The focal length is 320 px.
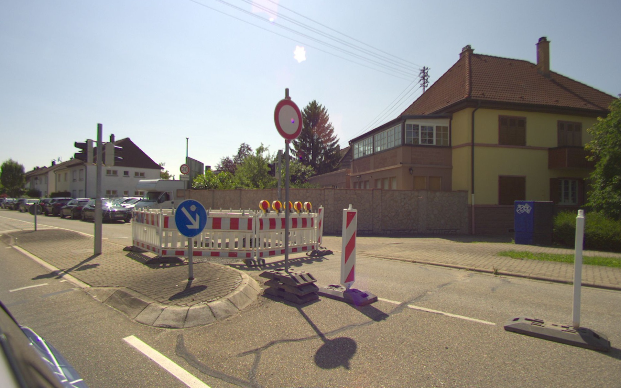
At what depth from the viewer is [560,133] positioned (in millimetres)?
17847

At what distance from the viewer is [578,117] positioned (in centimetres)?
1814

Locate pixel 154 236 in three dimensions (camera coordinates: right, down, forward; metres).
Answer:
(-3.45, 0.97, 7.36)

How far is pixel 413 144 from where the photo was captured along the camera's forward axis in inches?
837

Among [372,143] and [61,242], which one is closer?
[61,242]

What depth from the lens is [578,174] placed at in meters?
18.1

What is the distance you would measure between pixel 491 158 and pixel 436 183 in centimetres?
294

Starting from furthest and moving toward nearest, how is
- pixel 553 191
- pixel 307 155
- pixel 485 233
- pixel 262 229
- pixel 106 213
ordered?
pixel 307 155, pixel 106 213, pixel 553 191, pixel 485 233, pixel 262 229

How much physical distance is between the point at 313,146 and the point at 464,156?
1268 inches

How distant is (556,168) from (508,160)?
3.20 meters

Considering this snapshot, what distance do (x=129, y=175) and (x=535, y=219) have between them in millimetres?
50904

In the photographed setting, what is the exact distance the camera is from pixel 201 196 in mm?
18049

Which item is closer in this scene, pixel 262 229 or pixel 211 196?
pixel 262 229

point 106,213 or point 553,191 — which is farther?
point 106,213

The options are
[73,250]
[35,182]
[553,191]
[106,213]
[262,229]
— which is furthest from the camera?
[35,182]

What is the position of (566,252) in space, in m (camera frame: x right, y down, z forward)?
(7.80, 1.72, 9.66)

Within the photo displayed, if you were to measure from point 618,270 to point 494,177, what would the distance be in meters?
10.9

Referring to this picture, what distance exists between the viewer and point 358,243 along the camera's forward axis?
11.4m

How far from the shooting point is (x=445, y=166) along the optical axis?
57.5 feet

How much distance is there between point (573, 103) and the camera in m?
18.0

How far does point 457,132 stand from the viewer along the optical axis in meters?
17.2

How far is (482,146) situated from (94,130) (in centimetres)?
1681

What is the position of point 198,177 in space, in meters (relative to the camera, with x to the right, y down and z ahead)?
(-7.33, -1.04, 22.02)
